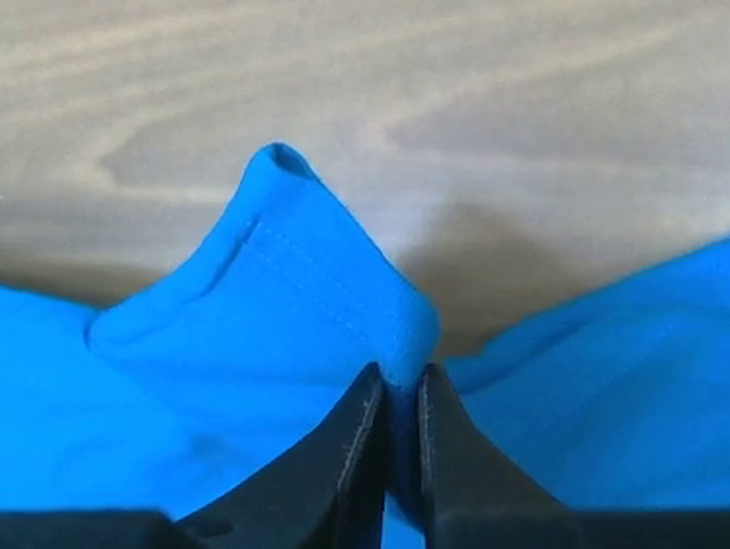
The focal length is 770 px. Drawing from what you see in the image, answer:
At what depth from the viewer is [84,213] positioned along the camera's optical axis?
283mm

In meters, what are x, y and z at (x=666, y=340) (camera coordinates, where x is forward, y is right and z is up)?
(0.184, 0.075, -0.016)

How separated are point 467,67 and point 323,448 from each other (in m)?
0.159

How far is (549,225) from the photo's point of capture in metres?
0.220

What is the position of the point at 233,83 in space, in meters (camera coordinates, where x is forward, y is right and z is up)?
(0.261, -0.044, 0.064)

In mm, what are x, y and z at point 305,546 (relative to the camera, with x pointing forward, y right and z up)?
(67, -5, -24)

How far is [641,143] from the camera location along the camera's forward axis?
211 mm

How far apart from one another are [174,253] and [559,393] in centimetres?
14.1

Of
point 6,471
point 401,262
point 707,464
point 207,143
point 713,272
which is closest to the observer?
point 707,464

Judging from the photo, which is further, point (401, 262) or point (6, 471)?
point (6, 471)

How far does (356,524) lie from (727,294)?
0.137 meters

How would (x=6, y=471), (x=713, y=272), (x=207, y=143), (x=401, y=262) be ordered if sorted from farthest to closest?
1. (x=6, y=471)
2. (x=207, y=143)
3. (x=401, y=262)
4. (x=713, y=272)

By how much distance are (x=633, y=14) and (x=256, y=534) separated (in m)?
0.192

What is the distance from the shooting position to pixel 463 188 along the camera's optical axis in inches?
9.07

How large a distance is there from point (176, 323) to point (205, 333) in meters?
0.011

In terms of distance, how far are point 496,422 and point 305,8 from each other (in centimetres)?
14.5

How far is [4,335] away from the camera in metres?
0.285

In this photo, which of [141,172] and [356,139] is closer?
[356,139]

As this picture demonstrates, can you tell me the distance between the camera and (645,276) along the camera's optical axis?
0.680 feet

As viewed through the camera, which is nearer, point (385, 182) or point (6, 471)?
point (385, 182)

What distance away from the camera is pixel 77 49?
0.937ft

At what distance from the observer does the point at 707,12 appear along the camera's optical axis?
205 millimetres

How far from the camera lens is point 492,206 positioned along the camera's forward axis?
22.7 centimetres
